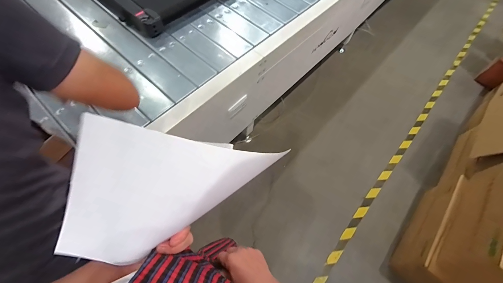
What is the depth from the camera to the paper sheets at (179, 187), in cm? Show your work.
Opposite edges: (81, 114), (287, 153)
Real size across the line of sight: about 25.0 cm
Size in the image = sqrt((287 - 81)^2 + (153 - 114)^2) = 210 px
Focal length: about 230 px
Distance from the camera = focal length * real size / size in the image = 230 * 25.0 / 210 = 27.4 cm
